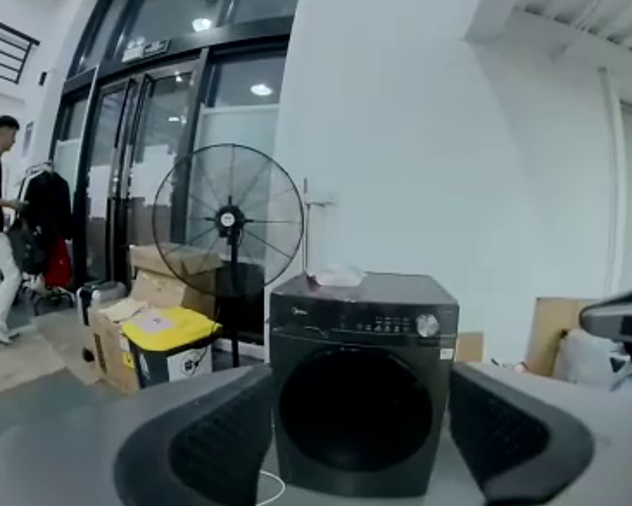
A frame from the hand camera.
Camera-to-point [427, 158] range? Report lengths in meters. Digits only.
1.37
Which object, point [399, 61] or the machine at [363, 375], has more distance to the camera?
point [399, 61]
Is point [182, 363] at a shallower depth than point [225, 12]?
Yes
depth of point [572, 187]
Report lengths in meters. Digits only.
1.14
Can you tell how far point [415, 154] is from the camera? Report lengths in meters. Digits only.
1.38
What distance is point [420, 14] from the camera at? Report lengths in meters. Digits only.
1.28
